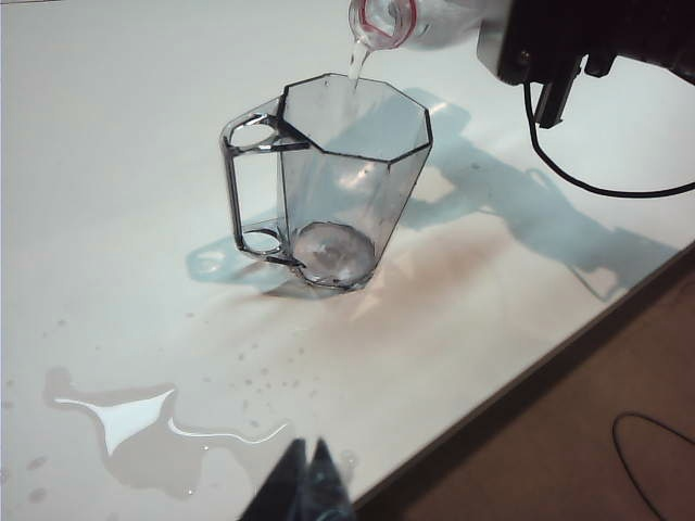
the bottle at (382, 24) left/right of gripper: right
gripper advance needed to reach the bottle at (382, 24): 22.9 centimetres
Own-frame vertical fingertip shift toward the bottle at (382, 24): up
